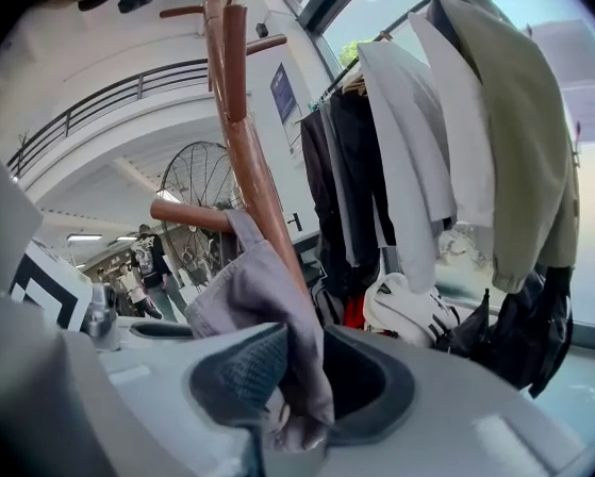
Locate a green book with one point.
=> not in this picture
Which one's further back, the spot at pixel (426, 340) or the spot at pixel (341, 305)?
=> the spot at pixel (341, 305)
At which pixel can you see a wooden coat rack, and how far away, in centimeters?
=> (245, 133), 12.5cm
